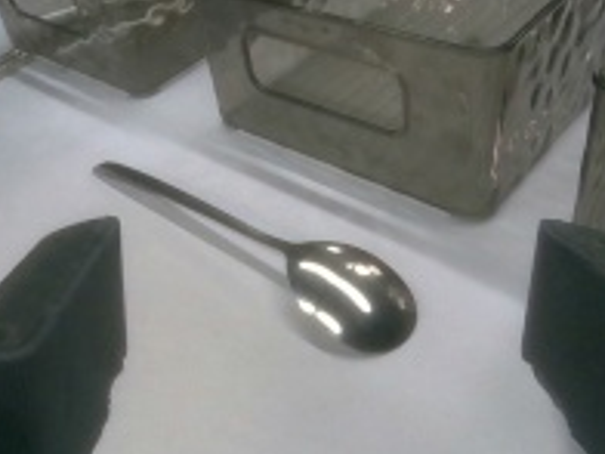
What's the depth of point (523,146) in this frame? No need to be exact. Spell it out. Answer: two hundred seventy millimetres
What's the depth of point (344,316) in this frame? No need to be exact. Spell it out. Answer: two hundred thirty-six millimetres
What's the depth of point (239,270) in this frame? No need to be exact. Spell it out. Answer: two hundred sixty-seven millimetres
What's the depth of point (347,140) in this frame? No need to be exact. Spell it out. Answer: two hundred eighty-eight millimetres
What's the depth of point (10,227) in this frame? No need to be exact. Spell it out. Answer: three hundred three millimetres
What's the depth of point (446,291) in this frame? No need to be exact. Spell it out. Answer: two hundred forty-eight millimetres
